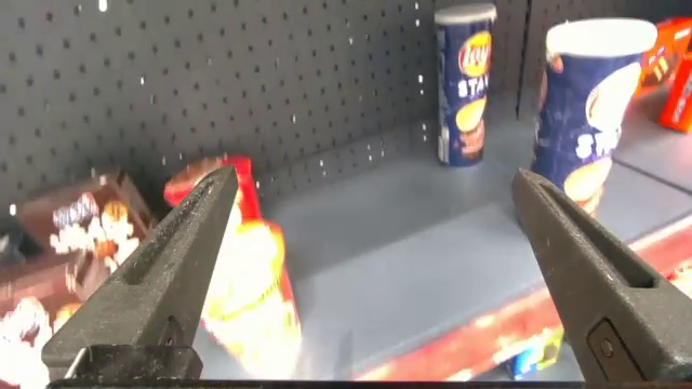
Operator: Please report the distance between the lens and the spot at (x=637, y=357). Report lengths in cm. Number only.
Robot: 6.6
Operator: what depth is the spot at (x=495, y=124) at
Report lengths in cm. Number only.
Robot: 60.5
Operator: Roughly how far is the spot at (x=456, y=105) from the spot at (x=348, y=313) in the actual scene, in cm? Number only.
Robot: 29.2
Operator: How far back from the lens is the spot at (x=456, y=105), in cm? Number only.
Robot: 45.8
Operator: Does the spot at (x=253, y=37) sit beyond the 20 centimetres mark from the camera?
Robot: yes
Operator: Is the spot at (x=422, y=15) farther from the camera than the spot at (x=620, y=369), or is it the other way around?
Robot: spot at (x=422, y=15)
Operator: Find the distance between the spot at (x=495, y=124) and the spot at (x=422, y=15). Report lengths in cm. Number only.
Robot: 23.5
